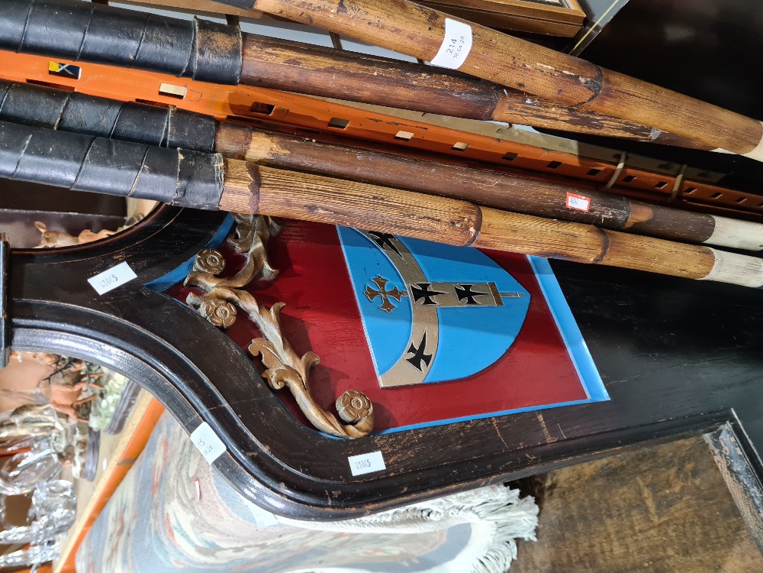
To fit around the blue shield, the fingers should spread 16.3 centimetres.
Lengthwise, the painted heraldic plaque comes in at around 37.9 centimetres.
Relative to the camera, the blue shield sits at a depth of 76.9 centimetres.
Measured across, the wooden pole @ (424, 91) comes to 3.4 centimetres.
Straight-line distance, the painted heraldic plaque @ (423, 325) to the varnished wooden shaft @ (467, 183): 12.7 centimetres.
